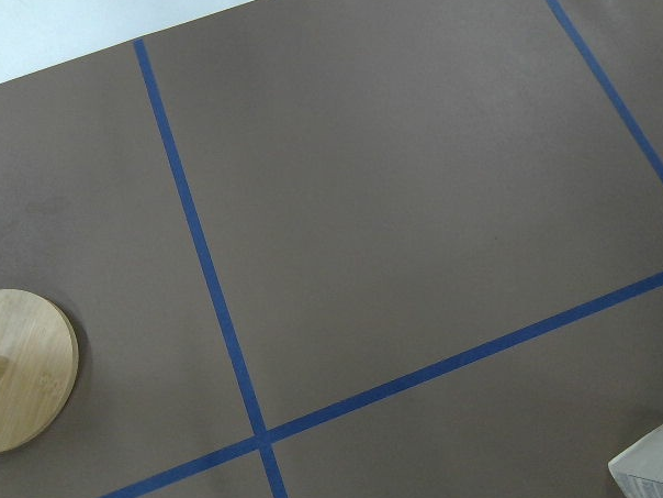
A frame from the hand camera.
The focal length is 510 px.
Estimate the true distance between pixel (304, 224) and pixel (570, 328). I need it in centimetres. -> 23.5 centimetres.
Need to know the nearer one: pixel (153, 148) or pixel (179, 456). -> Pixel (179, 456).
How far away from the viewer does pixel (618, 167) sit (centimetres)? -> 45.1 centimetres.
What distance separates pixel (97, 333) from pixel (71, 203) (centimetres)? -> 12.2 centimetres.
For this image, determine the depth of pixel (304, 224). I need it in centimetres. -> 44.6 centimetres.
